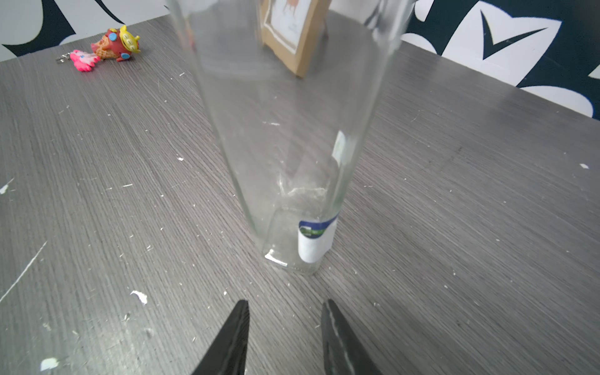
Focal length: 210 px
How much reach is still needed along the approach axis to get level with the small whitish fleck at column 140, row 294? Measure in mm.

48 mm

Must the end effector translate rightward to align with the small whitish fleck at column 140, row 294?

no

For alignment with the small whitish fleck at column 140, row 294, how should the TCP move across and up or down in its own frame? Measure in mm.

118 mm to the left and 54 mm down

